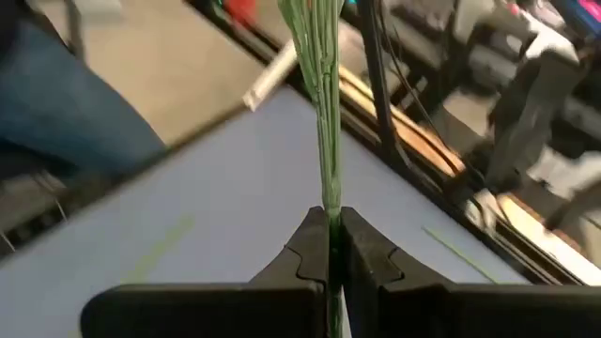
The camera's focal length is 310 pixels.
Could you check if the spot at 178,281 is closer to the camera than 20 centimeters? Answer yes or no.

No

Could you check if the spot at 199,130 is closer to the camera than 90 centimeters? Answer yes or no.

Yes

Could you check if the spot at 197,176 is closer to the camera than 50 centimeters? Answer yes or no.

Yes

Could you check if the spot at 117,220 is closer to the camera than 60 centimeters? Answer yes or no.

Yes

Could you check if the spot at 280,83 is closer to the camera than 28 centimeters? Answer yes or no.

No

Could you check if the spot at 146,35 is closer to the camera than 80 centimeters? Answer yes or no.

No

